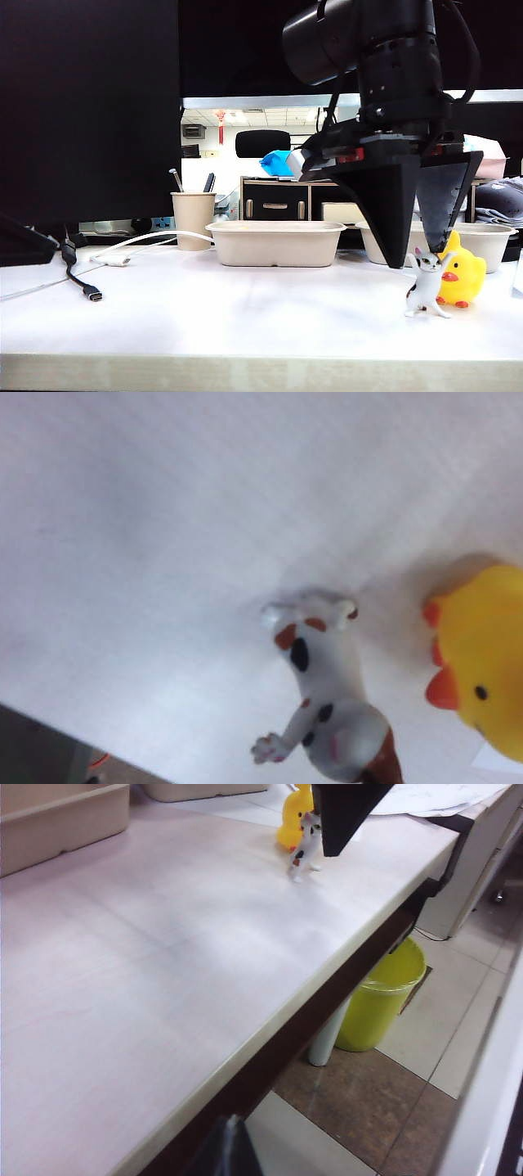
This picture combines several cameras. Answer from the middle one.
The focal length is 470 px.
> Along the hand's up/down axis, how far is the cat near (329,703) from the gripper's pointing line?
0.6 centimeters up.
> How much reach is still needed along the approach axis to get level with the cat near (329,703)?
1.6 centimeters.
